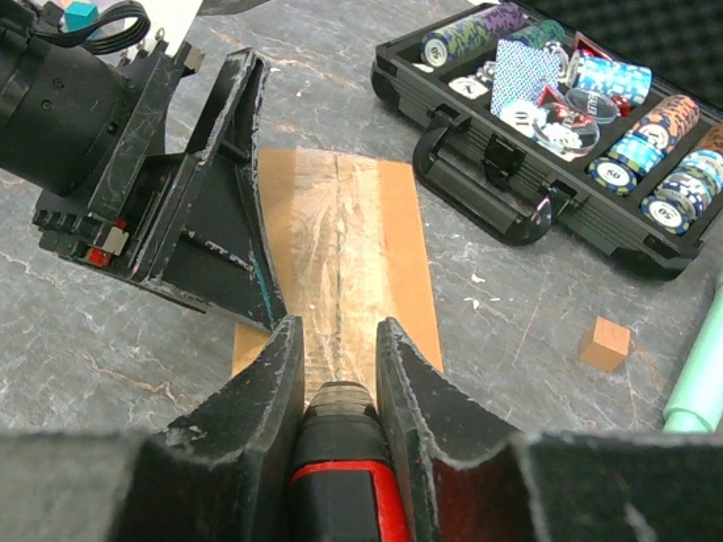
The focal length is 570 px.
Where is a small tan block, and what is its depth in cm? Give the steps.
Pixel: (605, 347)
Opposite edges: (595, 366), (616, 324)
Size in the image = sqrt((616 - 595)^2 + (366 - 324)^2) = 47 px
Actual size ≈ 3.4 cm
Distance from the camera = focal length * actual size / size in the image = 570 * 3.4 / 47 = 41.2 cm
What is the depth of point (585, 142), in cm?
48.9
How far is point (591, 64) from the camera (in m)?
0.540
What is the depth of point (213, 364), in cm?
37.8
